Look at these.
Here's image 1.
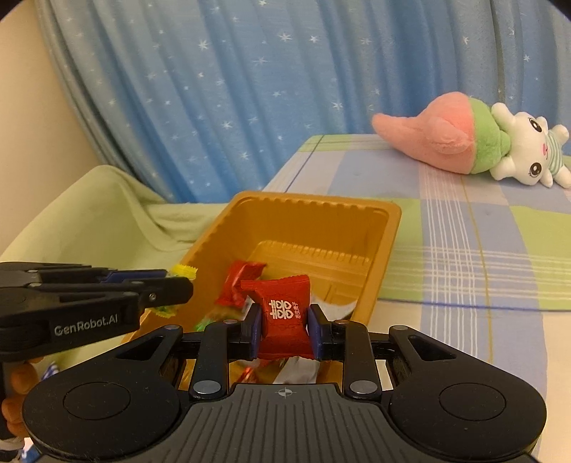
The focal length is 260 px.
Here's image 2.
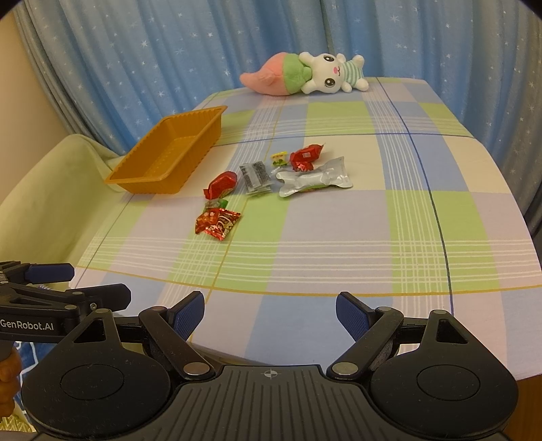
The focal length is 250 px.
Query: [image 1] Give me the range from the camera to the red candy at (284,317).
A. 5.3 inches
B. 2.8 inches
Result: A. 5.3 inches
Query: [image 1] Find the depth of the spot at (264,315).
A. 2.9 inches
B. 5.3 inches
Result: B. 5.3 inches
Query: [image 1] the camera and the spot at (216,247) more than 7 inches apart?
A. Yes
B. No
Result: A. Yes
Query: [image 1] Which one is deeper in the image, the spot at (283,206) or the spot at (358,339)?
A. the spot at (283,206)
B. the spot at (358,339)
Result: A. the spot at (283,206)
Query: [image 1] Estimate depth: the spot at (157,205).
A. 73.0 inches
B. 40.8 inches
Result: B. 40.8 inches
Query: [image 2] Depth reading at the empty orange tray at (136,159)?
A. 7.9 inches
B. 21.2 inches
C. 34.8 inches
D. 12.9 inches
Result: B. 21.2 inches
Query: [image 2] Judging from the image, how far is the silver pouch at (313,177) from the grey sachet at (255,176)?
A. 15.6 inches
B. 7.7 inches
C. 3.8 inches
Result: C. 3.8 inches
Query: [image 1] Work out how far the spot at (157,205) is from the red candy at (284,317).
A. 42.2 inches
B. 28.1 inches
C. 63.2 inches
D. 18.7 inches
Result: A. 42.2 inches
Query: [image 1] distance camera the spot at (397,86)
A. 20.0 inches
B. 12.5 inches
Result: A. 20.0 inches
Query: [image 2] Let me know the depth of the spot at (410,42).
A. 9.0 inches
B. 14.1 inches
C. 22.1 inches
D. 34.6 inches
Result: C. 22.1 inches
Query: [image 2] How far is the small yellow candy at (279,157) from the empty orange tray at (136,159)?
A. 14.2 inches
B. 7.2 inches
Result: A. 14.2 inches
